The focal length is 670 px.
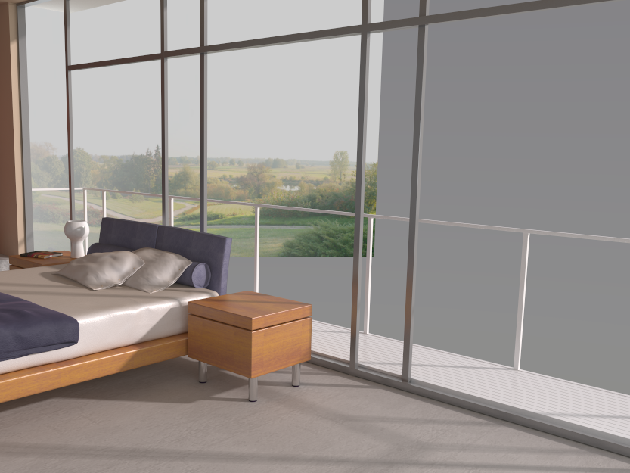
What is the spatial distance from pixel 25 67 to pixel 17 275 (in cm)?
345

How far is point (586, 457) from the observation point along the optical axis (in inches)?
140

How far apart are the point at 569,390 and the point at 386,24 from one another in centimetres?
266

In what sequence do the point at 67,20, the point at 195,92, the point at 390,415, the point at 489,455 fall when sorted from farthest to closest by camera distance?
the point at 195,92
the point at 67,20
the point at 390,415
the point at 489,455

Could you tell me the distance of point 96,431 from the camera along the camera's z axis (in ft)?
12.2

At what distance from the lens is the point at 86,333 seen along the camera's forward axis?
4.04 m

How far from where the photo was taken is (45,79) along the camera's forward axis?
2344cm

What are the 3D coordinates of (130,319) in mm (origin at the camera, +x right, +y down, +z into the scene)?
(-1182, 533, 4264)

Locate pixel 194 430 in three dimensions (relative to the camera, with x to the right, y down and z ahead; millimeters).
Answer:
(-683, 1099, 3766)

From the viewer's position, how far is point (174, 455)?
3.45 m

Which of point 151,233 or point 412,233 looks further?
point 151,233

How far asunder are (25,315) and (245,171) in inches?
840

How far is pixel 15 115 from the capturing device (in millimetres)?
7671

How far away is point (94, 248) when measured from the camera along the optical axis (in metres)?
5.75

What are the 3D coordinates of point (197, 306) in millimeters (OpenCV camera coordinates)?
(-776, 461, 4417)

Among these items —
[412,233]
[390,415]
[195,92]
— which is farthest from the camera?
[195,92]

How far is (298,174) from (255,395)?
21367 millimetres

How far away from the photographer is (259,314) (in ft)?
13.7

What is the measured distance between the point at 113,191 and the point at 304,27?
18.3m

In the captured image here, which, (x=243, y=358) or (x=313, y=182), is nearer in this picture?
(x=243, y=358)

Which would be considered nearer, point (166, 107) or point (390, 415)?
point (390, 415)

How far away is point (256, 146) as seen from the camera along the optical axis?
2494 cm

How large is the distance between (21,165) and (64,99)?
56.5 feet
